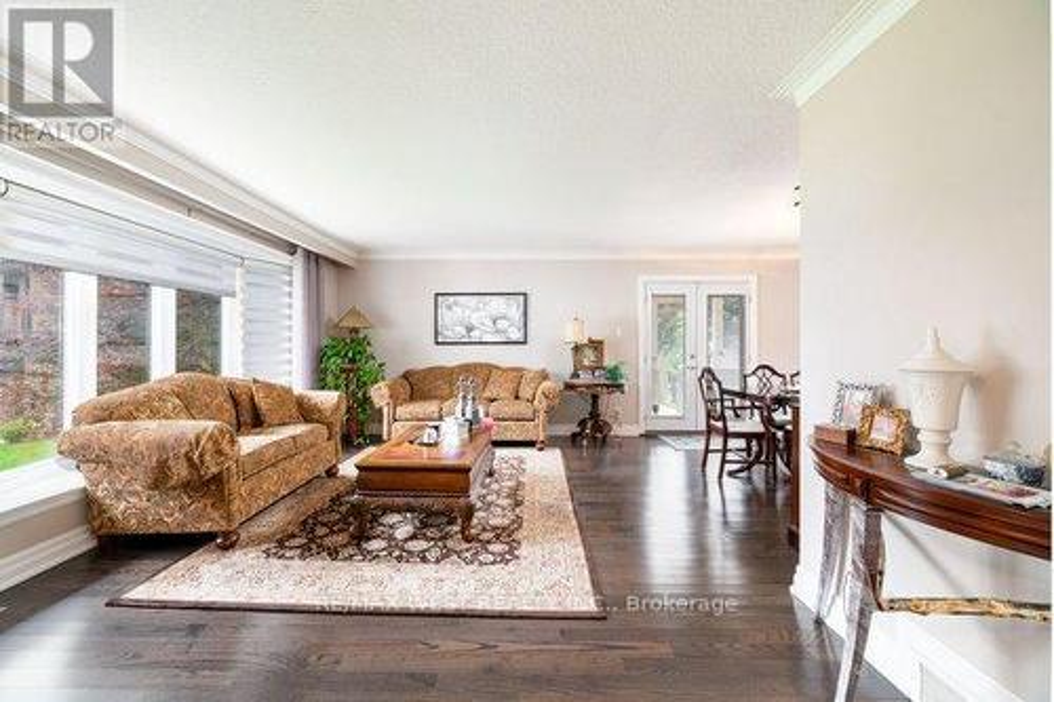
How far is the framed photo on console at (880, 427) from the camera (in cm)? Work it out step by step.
Edge pixels: (856, 430), (910, 430)
Real span ≈ 18.4 cm
Apparent span = 910 − 856 = 54 px
Focal length ≈ 470 px
Distance from the camera = focal length × real span ÷ apparent span = 470 × 18.4 ÷ 54 = 160.1 cm
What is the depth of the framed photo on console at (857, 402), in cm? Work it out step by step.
Edge pixels: (833, 401), (880, 401)
Real span ≈ 18.2 cm
Apparent span = 880 − 833 = 47 px
Distance from the camera = focal length × real span ÷ apparent span = 470 × 18.2 ÷ 47 = 182.0 cm
